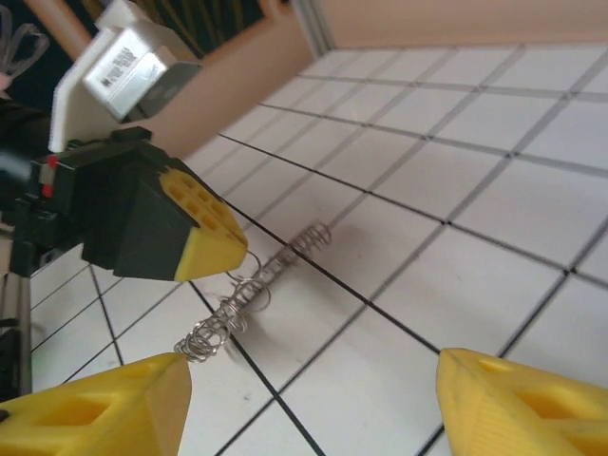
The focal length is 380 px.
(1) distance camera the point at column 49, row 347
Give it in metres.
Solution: 0.445
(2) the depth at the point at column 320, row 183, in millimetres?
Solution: 450
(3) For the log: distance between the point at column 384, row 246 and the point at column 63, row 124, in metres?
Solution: 0.255
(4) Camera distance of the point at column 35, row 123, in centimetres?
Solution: 20.0
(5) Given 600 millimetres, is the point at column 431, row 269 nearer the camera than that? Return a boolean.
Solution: true
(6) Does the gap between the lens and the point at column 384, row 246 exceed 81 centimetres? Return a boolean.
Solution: false
